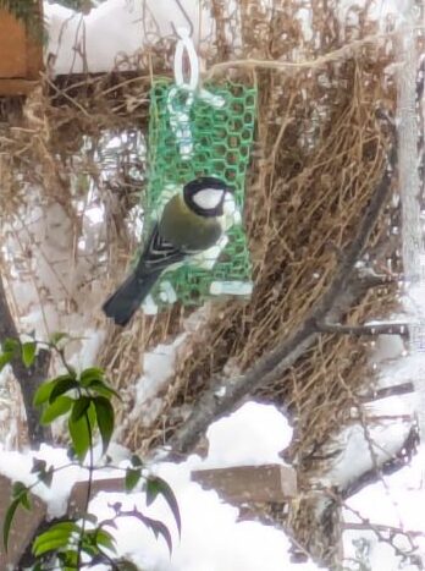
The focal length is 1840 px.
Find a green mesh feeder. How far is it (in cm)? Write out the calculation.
Position in the image: (191, 157)
Endpoints: (200, 91), (200, 303)
Apparent size = 303 - 91 = 212 px
Real size ≈ 17.1 cm
Distance from the camera = focal length × real size / apparent size = 1840 × 17.1 / 212 = 148.4 cm
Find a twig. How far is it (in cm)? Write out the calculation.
Position in the image: (298, 339)
Endpoints: (186, 451), (396, 146)
Apparent size = √((396 - 186)² + (451 - 146)²) = 370 px
Real size ≈ 28.6 cm
Distance from the camera = focal length × real size / apparent size = 1840 × 28.6 / 370 = 142.2 cm
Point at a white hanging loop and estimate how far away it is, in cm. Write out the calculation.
Position in the image: (188, 93)
Endpoints: (186, 159), (187, 28)
Apparent size = √((187 - 186)² + (159 - 28)²) = 131 px
Real size ≈ 10.5 cm
Distance from the camera = focal length × real size / apparent size = 1840 × 10.5 / 131 = 147.5 cm
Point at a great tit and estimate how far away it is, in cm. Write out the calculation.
Position in the image: (172, 241)
Endpoints: (111, 317), (222, 181)
Apparent size = √((222 - 111)² + (317 - 181)²) = 176 px
Real size ≈ 13.8 cm
Distance from the camera = focal length × real size / apparent size = 1840 × 13.8 / 176 = 144.3 cm
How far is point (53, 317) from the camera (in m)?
1.484
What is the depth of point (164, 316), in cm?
147.8
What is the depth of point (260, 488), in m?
1.294
